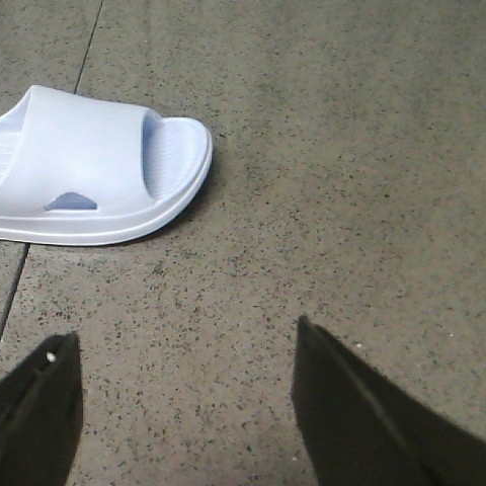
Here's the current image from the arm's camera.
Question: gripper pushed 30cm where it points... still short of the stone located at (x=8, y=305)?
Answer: No

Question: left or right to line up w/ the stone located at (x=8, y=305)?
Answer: left

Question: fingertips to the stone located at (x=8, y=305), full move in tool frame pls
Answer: Left 10.3cm, down 7.3cm, forward 16.1cm

